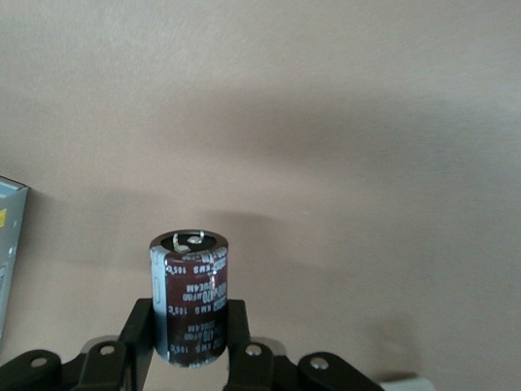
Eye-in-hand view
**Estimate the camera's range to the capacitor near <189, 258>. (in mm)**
135 mm

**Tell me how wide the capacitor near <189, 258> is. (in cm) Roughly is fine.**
3 cm

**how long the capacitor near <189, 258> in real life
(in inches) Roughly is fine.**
2 in

